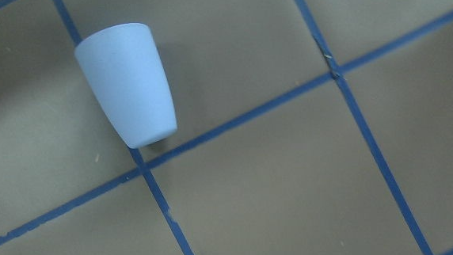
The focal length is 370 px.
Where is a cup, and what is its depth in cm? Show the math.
Location: (119, 60)
Endpoints: (107, 29), (152, 142)
Apparent span = sqrt((152 - 107)**2 + (142 - 29)**2) = 122 px
Physical span ~ 11.0 cm
Distance = focal length * physical span / apparent span = 370 * 11.0 / 122 = 33.4 cm
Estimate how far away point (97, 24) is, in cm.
41.2
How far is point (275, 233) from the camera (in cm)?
41.4
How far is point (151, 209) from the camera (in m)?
0.413
